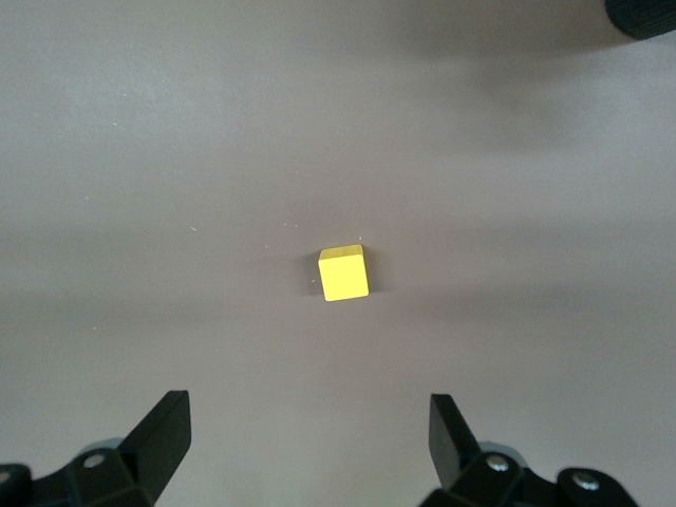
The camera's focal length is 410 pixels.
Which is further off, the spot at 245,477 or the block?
The spot at 245,477
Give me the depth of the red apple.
This image doesn't seem to have a red apple in it.
